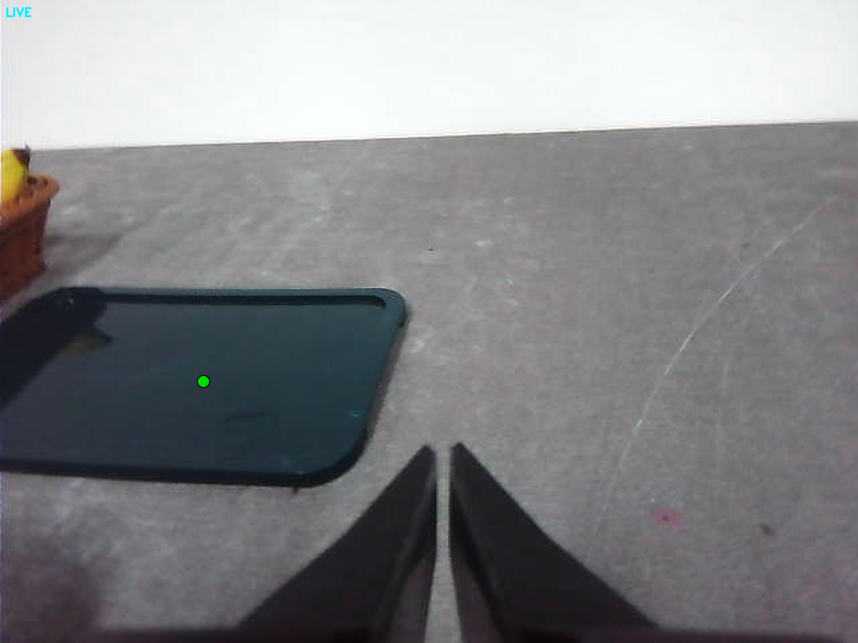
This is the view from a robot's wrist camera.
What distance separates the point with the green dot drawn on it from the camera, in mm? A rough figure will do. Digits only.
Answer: 341
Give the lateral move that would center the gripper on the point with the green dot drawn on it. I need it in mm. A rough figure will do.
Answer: left by 134
